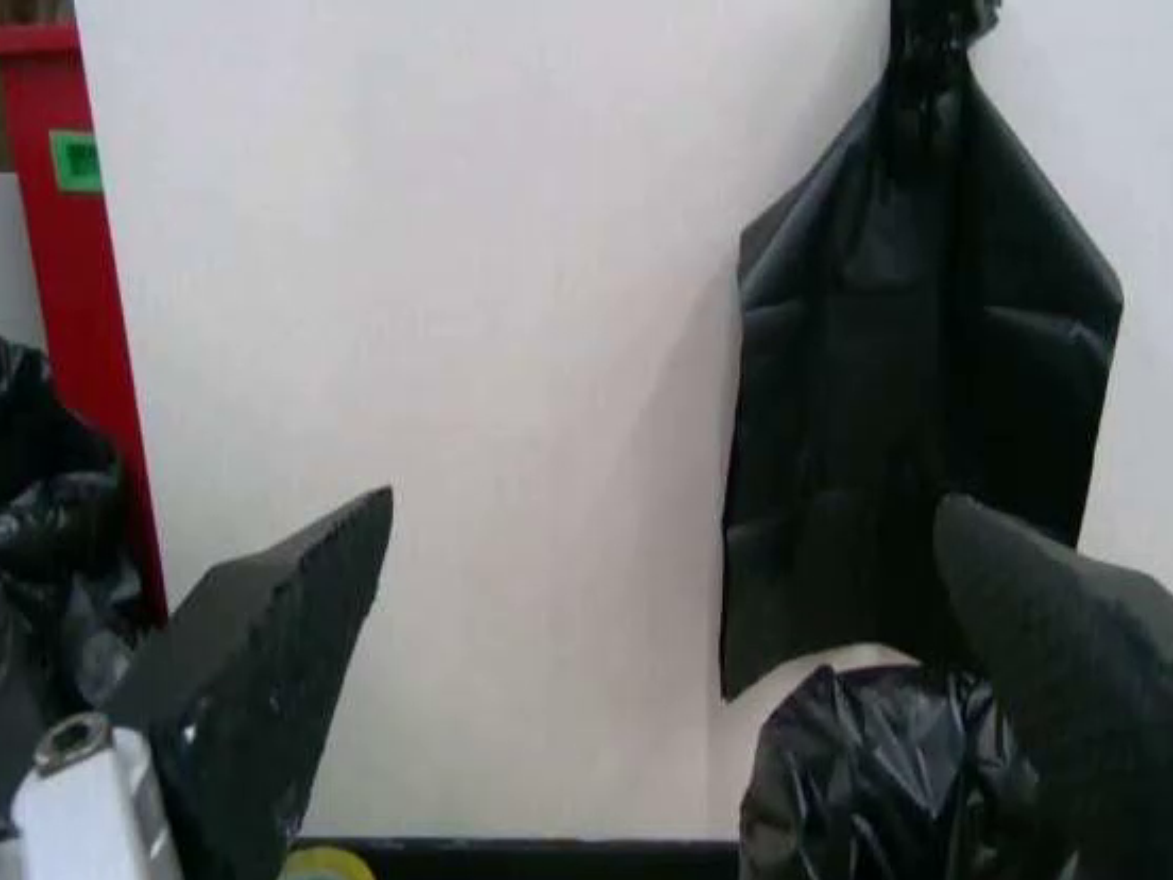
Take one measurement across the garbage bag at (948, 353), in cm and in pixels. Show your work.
True size ~ 25.2 cm
Edge pixels: (742, 341), (1107, 363)
Size in the image = sqrt((1107 - 742)**2 + (363 - 341)**2) = 366 px
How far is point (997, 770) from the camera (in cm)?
42.1
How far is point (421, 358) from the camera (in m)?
0.54
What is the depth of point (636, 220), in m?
0.52
